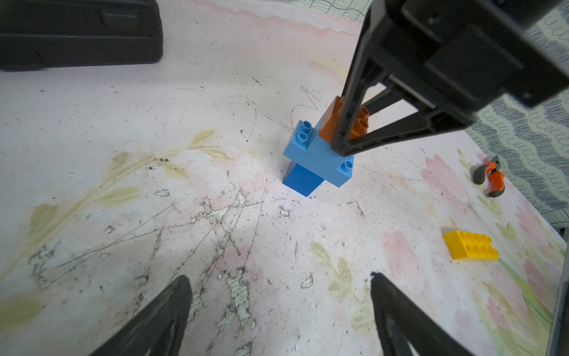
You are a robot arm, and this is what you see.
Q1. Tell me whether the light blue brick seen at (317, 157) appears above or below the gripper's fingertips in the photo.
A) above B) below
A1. A

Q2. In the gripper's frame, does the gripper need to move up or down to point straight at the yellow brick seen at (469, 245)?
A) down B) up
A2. A

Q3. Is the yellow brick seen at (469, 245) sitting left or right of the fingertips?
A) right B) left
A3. A

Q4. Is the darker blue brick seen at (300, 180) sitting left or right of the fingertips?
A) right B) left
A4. A

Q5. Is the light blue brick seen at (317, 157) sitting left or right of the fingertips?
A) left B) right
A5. B

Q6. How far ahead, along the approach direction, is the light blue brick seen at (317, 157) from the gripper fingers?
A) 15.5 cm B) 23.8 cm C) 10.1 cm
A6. C

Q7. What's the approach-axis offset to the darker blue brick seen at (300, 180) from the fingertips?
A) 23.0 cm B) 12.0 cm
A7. B

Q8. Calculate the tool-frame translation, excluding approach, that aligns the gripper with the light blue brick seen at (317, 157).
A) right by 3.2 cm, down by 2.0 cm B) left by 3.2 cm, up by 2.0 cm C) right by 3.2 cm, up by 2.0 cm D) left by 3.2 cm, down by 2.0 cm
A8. C

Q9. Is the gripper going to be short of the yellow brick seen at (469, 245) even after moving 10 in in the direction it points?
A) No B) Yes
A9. A

